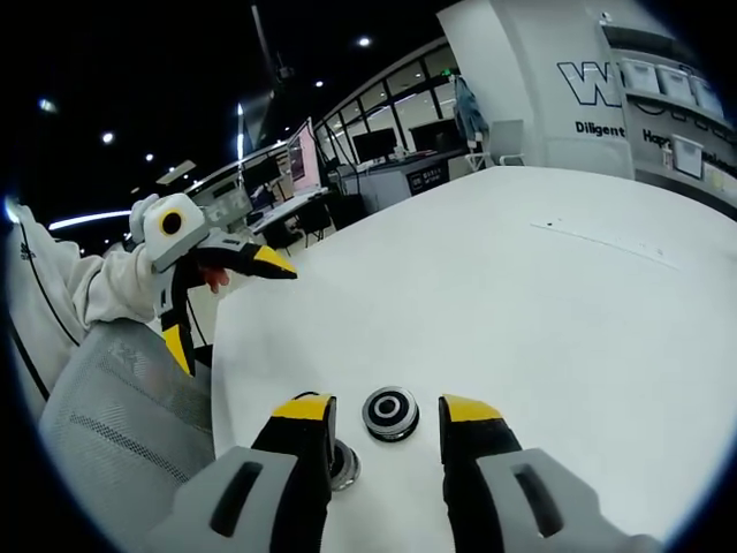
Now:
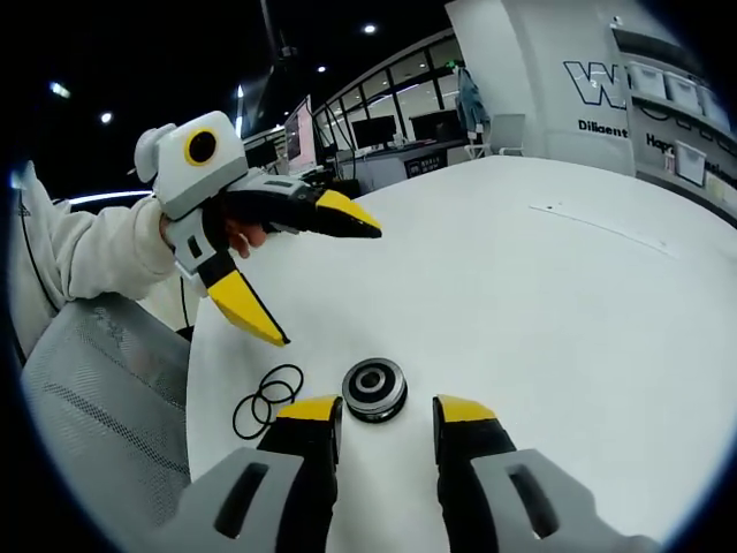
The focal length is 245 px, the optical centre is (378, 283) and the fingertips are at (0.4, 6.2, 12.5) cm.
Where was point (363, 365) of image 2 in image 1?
[380, 393]
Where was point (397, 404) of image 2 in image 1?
[411, 427]
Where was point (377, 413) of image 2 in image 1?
[392, 434]
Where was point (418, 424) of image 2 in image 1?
[427, 442]
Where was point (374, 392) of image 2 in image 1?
[391, 417]
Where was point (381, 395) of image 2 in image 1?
[397, 420]
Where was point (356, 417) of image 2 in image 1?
[374, 437]
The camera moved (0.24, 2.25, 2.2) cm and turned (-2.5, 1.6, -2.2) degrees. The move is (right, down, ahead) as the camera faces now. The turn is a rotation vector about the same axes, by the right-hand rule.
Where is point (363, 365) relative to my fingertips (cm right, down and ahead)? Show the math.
In image 1: (380, 393)
Lens distortion: too large to triangulate
Depth by eye ≈ 16.0 cm
Right of the camera ≈ -1.0 cm
Down from the camera ≈ 5.6 cm
From the fingertips = (right, down, depth) - fingertips = (-1.0, 5.6, 16.0) - (0.4, 6.2, 12.5) = (-1.4, -0.6, 3.5) cm
Between the fingers? no
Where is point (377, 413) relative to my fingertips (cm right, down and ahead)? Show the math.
In image 1: (392, 434)
Lens distortion: too large to triangulate
Depth by eye ≈ 13.5 cm
Right of the camera ≈ -0.1 cm
Down from the camera ≈ 8.0 cm
From the fingertips = (right, down, depth) - fingertips = (-0.1, 8.0, 13.5) - (0.4, 6.2, 12.5) = (-0.5, 1.8, 1.0) cm
Between the fingers? maybe
